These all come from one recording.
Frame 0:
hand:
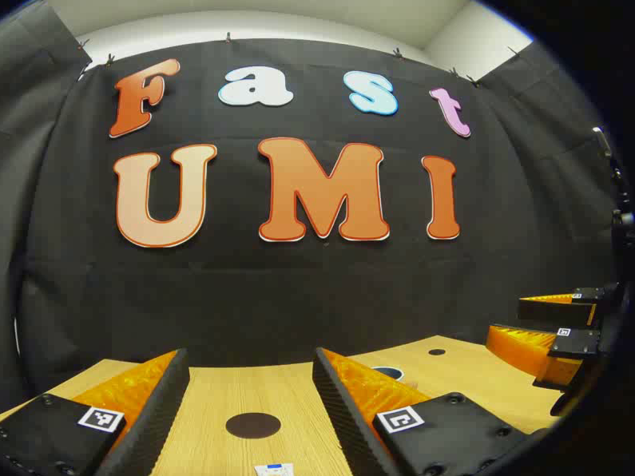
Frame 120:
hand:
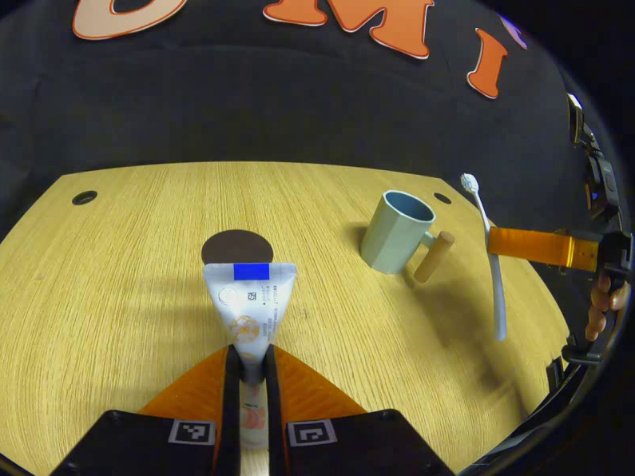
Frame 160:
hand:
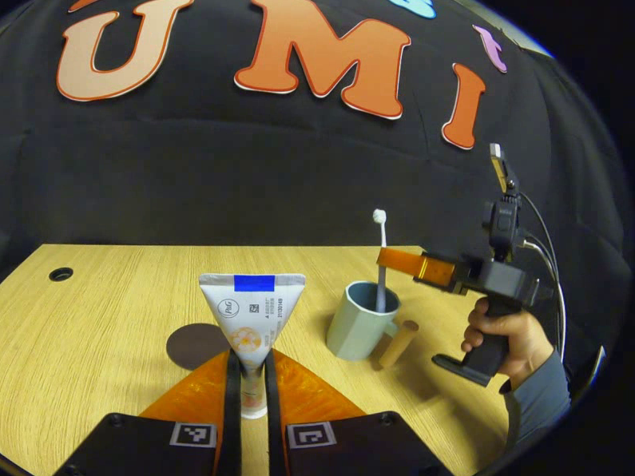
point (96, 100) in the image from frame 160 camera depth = 14.1 inches
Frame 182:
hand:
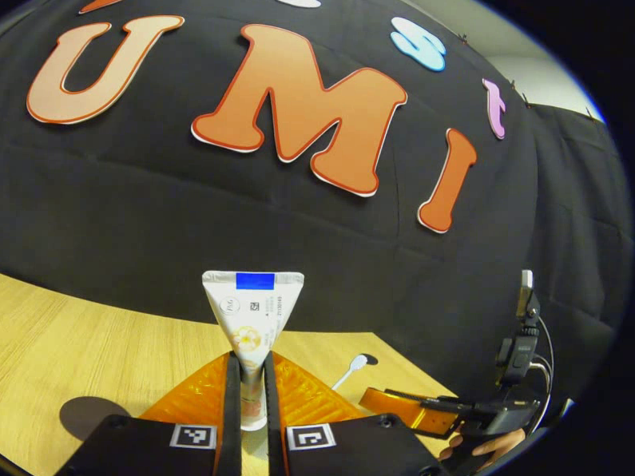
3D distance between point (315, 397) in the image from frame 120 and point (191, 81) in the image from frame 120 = 27.5 inches
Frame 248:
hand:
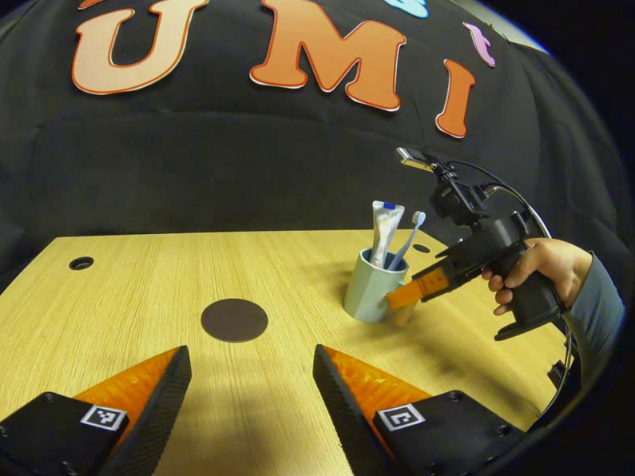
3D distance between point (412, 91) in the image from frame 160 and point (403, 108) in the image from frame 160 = 3.3 inches
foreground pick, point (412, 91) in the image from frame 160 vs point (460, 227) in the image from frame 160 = Point (412, 91) in the image from frame 160
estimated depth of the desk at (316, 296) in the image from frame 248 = 17.3 inches
